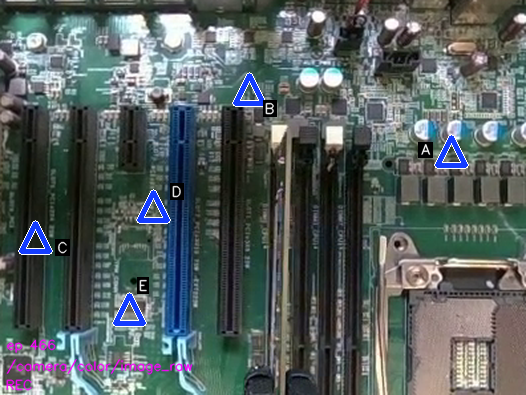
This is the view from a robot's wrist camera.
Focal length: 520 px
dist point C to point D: 2 inches
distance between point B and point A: 3 inches
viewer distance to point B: 9 inches
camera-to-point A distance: 9 inches
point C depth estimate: 8 inches
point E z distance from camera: 8 inches
